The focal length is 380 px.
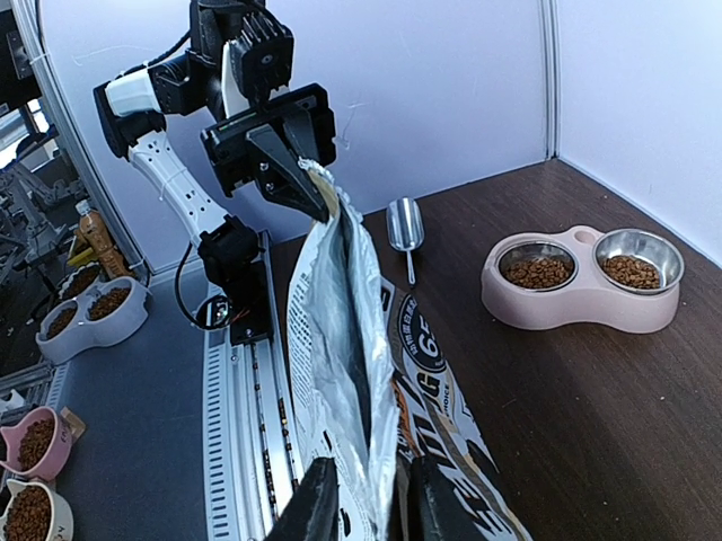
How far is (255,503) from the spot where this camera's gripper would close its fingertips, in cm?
35.9

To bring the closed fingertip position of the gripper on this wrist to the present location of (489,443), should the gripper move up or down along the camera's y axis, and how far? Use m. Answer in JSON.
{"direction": "down", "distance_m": 0.135}

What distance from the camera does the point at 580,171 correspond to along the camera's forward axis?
76.1 cm

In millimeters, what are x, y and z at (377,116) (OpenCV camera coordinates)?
(22, -302, 724)

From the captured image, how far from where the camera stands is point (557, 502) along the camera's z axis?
0.297 m

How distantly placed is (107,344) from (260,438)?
16.13 inches

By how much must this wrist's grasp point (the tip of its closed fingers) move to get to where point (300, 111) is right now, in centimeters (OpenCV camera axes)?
(-4.8, -16.6, 16.3)

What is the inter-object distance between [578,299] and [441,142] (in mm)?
480

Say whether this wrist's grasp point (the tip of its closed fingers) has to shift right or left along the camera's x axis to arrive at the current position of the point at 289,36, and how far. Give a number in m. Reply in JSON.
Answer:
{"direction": "left", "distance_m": 0.046}

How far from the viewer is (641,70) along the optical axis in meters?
0.513

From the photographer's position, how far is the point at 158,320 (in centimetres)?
64.0

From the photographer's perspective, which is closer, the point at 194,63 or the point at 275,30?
the point at 275,30

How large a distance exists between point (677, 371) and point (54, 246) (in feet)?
5.305

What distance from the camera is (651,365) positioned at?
0.378m

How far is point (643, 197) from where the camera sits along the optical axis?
0.627 meters

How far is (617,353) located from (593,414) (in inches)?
3.89

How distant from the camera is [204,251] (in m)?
0.518

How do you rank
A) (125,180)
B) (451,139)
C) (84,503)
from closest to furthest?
(84,503)
(125,180)
(451,139)

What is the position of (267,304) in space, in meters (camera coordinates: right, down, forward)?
(-0.159, 0.060, 0.605)

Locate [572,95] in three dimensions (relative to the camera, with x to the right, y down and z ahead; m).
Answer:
(0.471, -0.394, 0.726)

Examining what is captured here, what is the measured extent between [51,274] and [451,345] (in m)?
3.236

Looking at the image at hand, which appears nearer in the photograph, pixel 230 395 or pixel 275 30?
pixel 275 30

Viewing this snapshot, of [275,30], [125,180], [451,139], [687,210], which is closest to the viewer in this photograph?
[275,30]

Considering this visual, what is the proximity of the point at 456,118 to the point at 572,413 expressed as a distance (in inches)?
24.84

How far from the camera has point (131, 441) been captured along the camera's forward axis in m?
0.437

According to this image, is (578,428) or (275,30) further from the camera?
(578,428)

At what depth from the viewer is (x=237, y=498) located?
36.3 centimetres
